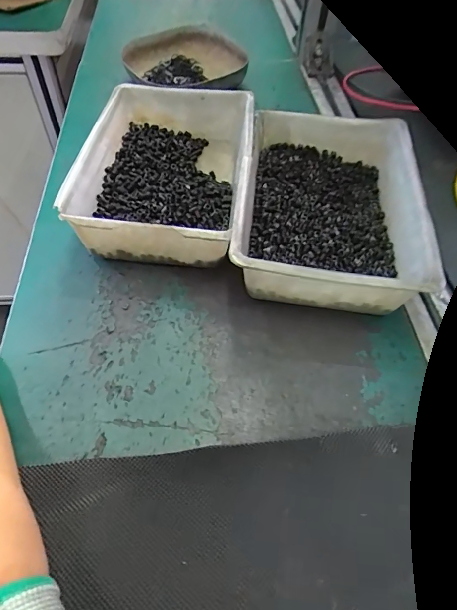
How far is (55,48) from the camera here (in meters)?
0.560

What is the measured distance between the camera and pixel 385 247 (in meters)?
0.309

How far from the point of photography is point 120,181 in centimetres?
34.3

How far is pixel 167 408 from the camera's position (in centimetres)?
25.3

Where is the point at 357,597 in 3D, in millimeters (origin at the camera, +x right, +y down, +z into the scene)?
(66, 148, 199)

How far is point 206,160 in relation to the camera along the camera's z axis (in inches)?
15.44

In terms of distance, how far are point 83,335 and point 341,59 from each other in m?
0.465

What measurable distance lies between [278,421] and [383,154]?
10.25 inches

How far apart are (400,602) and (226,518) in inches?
3.76

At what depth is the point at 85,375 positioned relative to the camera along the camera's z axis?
0.871 feet

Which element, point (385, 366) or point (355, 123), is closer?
point (385, 366)

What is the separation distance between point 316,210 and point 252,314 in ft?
0.361

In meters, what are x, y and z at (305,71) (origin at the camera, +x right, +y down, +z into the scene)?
(0.095, -0.287, 0.480)

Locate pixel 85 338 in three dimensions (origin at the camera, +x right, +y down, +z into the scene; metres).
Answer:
(-0.102, 0.024, 0.280)

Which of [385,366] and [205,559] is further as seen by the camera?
[385,366]

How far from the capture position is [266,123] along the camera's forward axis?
36.3cm

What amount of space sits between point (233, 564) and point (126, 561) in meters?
0.055

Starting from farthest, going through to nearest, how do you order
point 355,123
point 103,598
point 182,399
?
point 355,123, point 182,399, point 103,598

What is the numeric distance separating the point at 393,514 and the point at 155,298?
0.209 metres

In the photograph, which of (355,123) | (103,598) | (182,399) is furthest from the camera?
(355,123)

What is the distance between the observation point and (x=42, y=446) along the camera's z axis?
23.9cm

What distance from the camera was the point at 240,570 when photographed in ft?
0.665

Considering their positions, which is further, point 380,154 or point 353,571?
point 380,154
